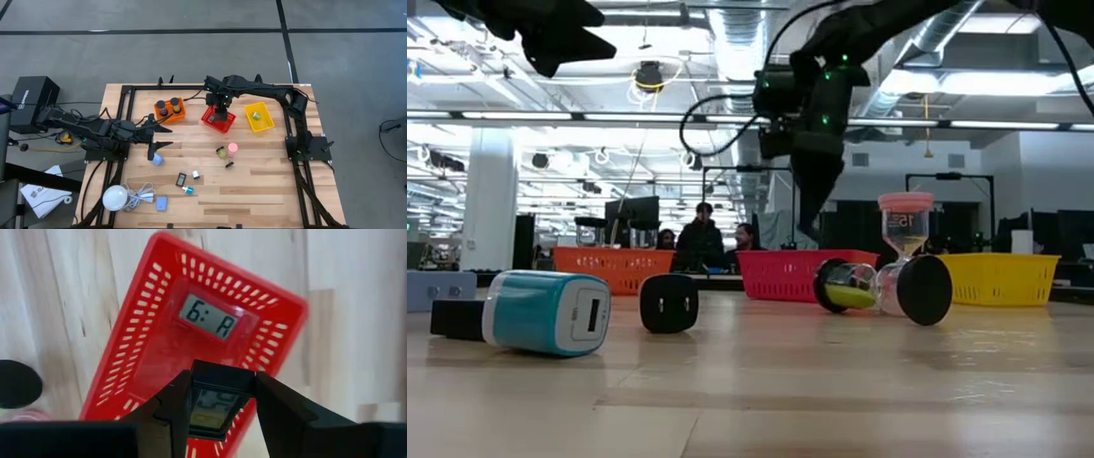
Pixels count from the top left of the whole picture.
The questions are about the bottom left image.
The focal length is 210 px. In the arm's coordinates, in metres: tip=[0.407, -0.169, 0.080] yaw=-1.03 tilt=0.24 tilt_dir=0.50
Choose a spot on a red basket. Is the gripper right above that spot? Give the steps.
Red basket: pixel (146, 356)
Spot straight below the gripper: (224, 379)
Gap right in the picture ~ -0.065 m
Gap up in the picture ~ -0.003 m
Picture right, in the arm's axes = (cos(yaw), sin(yaw)) = (cos(-1.03), sin(-1.03)) = (0.515, -0.857)
Picture up, in the arm's axes = (-sin(yaw), cos(yaw)) = (0.857, 0.515)
Move = gap right * picture right + gap up * picture up = -0.065 * (0.515, -0.857) + (-0.003) * (0.857, 0.515) = (-0.036, 0.054) m
New position = tip + move = (0.407, -0.169) + (-0.036, 0.054) = (0.371, -0.115) m
Distance to move = sqrt((-0.036)**2 + 0.054**2) = 0.065 m
Lined up (within 0.02 m)? 0.065 >= 0.02, so no
